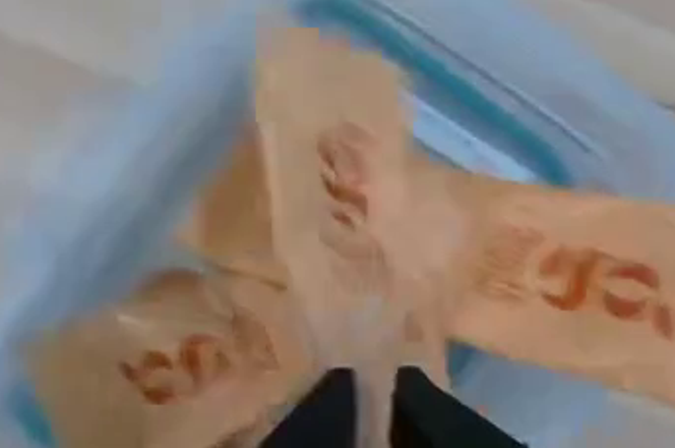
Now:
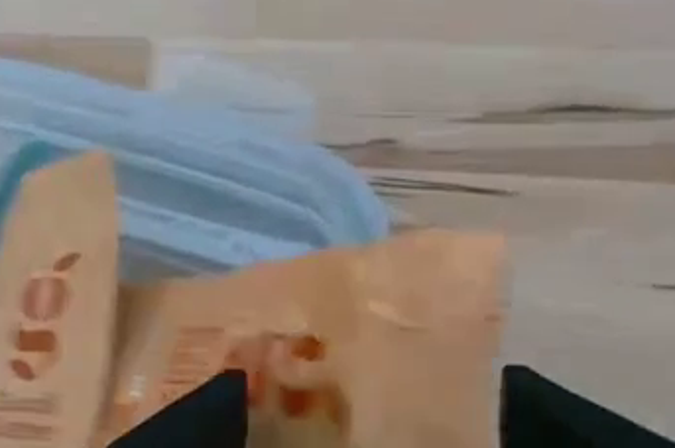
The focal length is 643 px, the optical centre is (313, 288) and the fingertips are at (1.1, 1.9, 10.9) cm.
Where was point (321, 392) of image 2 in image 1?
[650, 307]
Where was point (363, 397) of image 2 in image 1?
out of view
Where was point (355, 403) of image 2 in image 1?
out of view
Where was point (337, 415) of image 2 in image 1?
[666, 327]
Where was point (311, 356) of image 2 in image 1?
[642, 281]
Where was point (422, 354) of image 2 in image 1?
out of view
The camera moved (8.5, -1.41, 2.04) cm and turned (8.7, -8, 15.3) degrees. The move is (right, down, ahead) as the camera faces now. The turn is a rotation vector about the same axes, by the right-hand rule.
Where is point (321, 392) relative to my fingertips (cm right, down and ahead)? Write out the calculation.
Match in image 1: (650, 307)
Lens distortion: small
Without the rotation = (650, 307) rotated by (-8.7, 8, -15.3) degrees = (782, 299)
Disparity in x = 782 - 321 = 461 px
Pixels from centre = 782 - 313 = 469 px
Depth = (focal length * move right - pixels from centre * move ahead) / disparity = (643 * 8.5 - 469 * 2.04) / 461 = (5465.5 - 956.76) / 461 = 4508.74 / 461 = 9.8 cm
Right of the camera = (x - centre x) * depth / focal length = (321 - 313) * 9.8 / 643 = 0.1 cm
Down from the camera = (y - centre y) * depth / focal length = (392 - 288) * 9.8 / 643 = 1.6 cm
Offset = (right, down, depth) - fingertips = (0.1, 1.6, 9.8) - (1.1, 1.9, 10.9) = (-1.0, -0.3, -1.1) cm
Between the fingers? yes
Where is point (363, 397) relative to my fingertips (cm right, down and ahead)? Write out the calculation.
Match in image 1: out of view, so can't triangulate
Estimated depth ~ 9.9 cm
Right of the camera = (x - centre x) * depth / focal length = (363 - 313) * 9.9 / 643 = 0.8 cm
Down from the camera = (y - centre y) * depth / focal length = (397 - 288) * 9.9 / 643 = 1.7 cm
Offset = (right, down, depth) - fingertips = (0.8, 1.7, 9.9) - (1.1, 1.9, 10.9) = (-0.3, -0.2, -1.0) cm
Between the fingers? yes
